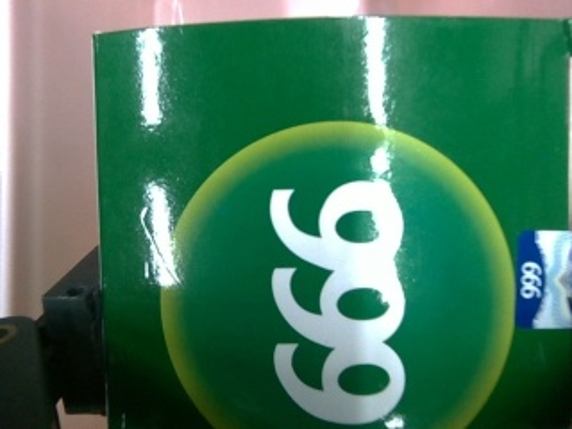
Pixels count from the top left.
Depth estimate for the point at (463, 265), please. In camera coordinates, the point at (463, 265) has a depth of 64 mm.
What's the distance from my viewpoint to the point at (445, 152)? Measured from the camera, the point at (445, 152) is 62 mm away.
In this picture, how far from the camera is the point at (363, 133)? The point at (363, 133) sits 61 mm from the camera.
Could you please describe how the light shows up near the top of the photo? Bright streaks of glare reflect off the shiny surface there.
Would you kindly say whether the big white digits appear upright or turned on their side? The big white digits are turned on their side.
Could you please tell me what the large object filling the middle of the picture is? A green box
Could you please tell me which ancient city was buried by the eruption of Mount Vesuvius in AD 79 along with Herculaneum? The city of Pompeii was buried in that eruption.
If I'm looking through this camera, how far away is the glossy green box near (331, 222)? The z-distance from the camera to the glossy green box near (331, 222) is 62 mm.
